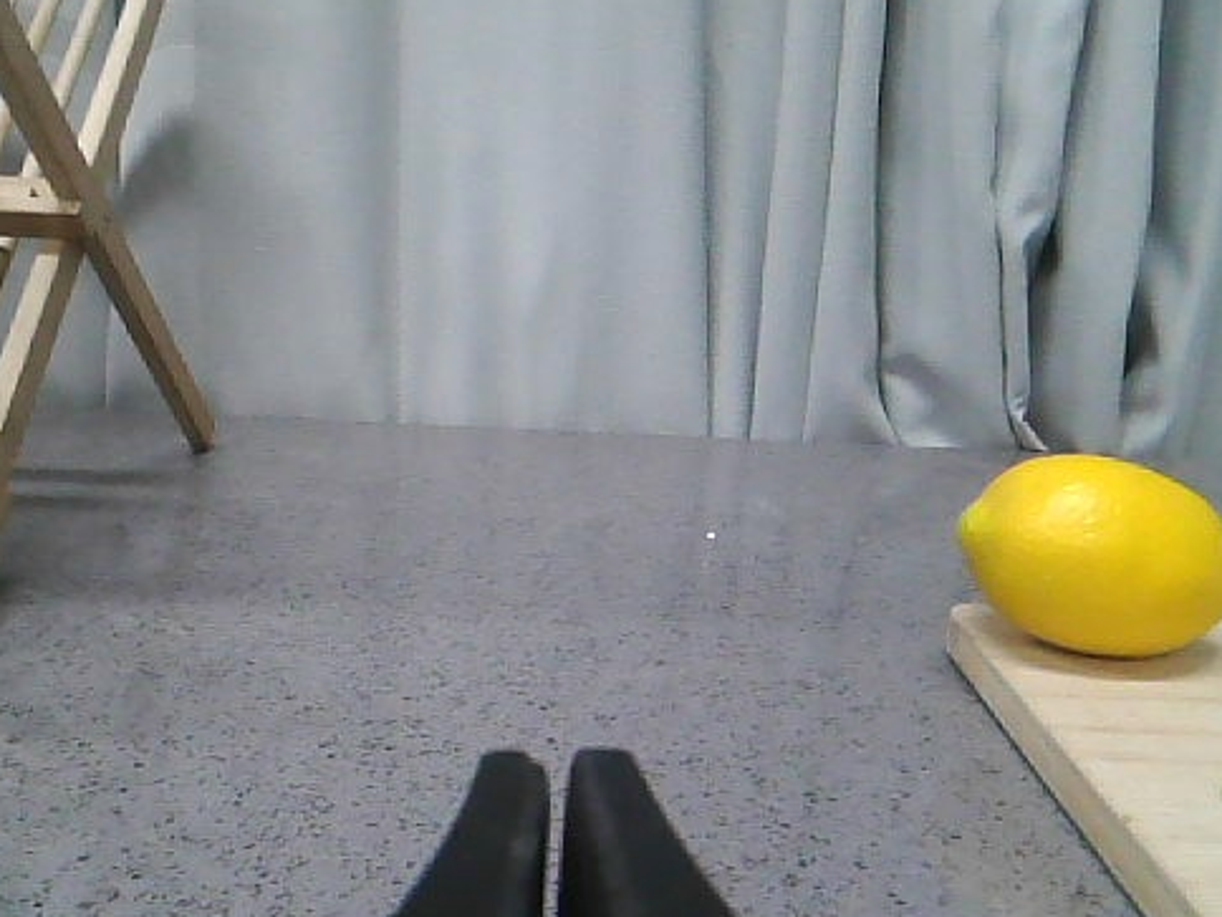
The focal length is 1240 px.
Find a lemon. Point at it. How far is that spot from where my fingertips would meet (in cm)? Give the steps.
Where the fingertips would meet: at (555, 839), depth ≈ 11.6 cm
Lemon: at (1094, 549), depth ≈ 36.8 cm
Ahead = object depth - fingertip depth = 36.8 - 11.6 = 25.2 cm
Right of the fingertips ≈ 15.8 cm
Down from the fingertips ≈ -1.4 cm
Straight-line distance = √(ahead² + right² + down²) = √(25.2² + 15.8² + (-1.4)²) = 29.8 cm
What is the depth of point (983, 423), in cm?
75.4
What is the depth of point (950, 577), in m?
0.526
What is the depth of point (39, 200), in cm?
47.2
